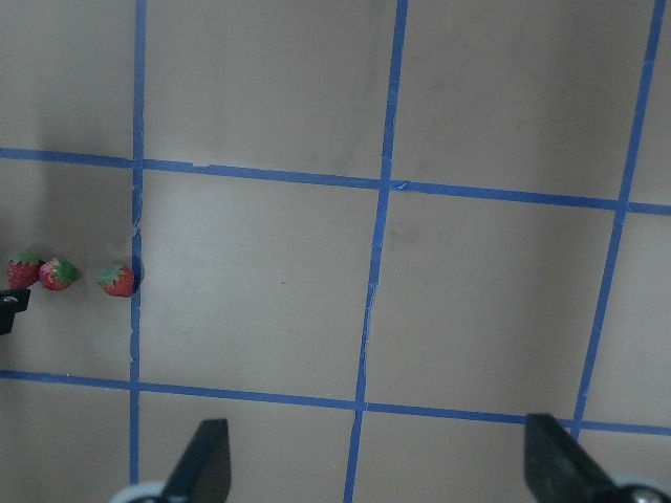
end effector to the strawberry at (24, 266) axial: 12 inches.
